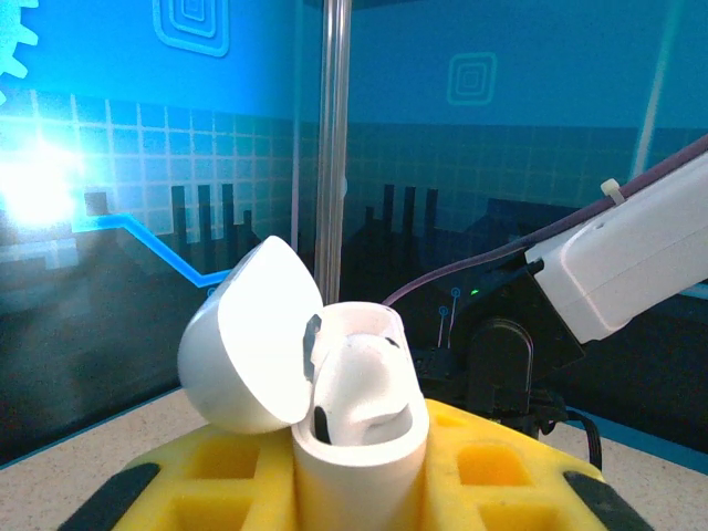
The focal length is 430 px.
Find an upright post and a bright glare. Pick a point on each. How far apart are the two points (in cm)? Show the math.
Upright post: at (335, 133), depth: about 79.6 cm
Bright glare: at (39, 183), depth: about 46.9 cm
Gap across the image: about 34.9 cm
Depth gap = 79.6 - 46.9 = 32.7 cm
Straight-line distance = sqrt(gap across the image^2 + depth gap^2) = sqrt(34.9^2 + 32.7^2) = 47.8 cm
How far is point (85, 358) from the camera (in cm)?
54.4
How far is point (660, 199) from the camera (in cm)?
21.1
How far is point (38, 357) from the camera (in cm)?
50.0
